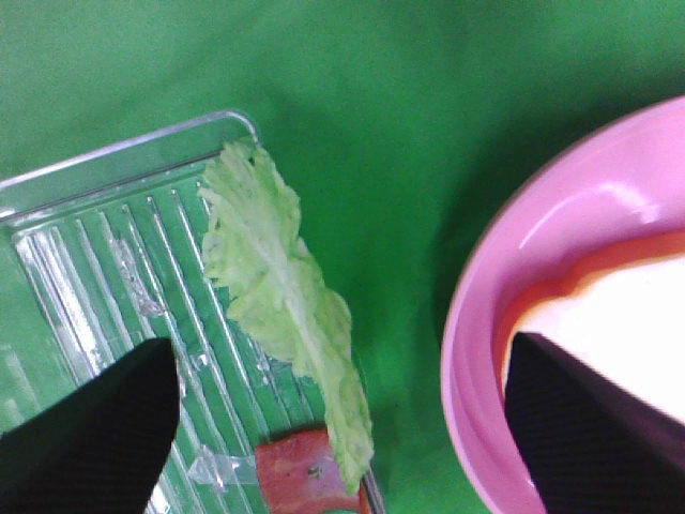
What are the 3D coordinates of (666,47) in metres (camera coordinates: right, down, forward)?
(0.122, -0.070, 0.200)

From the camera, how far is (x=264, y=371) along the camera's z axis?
0.238 m

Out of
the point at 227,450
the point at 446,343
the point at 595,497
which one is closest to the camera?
the point at 595,497

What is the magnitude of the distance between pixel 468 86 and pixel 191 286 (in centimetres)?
14.3

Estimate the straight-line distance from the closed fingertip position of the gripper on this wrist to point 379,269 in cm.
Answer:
10.7

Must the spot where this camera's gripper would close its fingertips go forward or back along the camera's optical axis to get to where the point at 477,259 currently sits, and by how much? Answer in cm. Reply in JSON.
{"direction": "forward", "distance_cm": 6.8}

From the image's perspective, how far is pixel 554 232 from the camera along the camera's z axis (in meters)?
0.208

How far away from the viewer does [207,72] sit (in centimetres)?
21.0

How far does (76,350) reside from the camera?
241 mm

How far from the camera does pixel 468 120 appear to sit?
0.210 meters

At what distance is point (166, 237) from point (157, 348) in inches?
4.93

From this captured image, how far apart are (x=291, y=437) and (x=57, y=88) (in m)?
0.179

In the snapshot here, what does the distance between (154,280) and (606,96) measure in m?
0.199

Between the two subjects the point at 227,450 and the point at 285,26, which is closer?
the point at 285,26

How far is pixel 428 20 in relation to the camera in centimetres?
20.2

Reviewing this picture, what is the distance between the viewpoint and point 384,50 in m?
0.206

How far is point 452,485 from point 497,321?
0.088m

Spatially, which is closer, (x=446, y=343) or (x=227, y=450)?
(x=446, y=343)

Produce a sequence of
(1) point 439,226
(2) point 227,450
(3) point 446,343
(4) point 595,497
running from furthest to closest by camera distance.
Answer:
1. (2) point 227,450
2. (1) point 439,226
3. (3) point 446,343
4. (4) point 595,497

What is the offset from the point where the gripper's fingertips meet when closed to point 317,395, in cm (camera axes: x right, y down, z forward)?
(-1.0, 4.1, 11.8)

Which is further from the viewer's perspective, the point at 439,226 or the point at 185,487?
the point at 185,487

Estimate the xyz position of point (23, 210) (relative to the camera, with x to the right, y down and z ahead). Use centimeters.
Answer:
(-13.5, -1.0, 22.7)

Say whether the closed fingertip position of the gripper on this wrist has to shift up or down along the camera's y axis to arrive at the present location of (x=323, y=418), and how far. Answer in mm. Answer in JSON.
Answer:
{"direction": "down", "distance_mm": 52}

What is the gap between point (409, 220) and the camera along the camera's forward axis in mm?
219

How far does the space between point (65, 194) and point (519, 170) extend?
18.8cm

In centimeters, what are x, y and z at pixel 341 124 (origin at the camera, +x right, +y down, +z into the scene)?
(0.1, -4.4, 21.2)

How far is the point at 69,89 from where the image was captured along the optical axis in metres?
0.214
